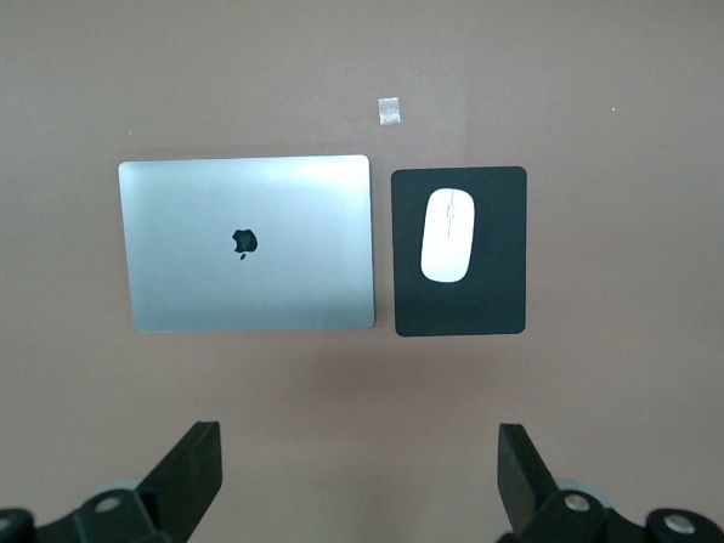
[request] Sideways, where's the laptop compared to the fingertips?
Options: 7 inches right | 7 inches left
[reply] 7 inches left
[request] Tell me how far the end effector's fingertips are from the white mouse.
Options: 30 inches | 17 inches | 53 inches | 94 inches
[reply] 17 inches
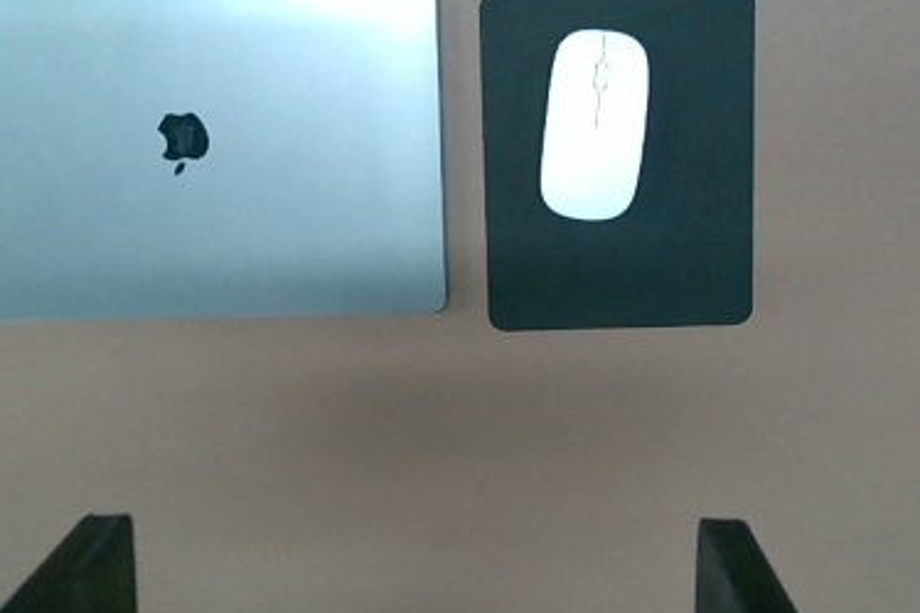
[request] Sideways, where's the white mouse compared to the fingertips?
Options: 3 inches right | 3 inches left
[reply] 3 inches right
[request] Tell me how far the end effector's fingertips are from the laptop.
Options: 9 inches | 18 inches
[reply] 18 inches
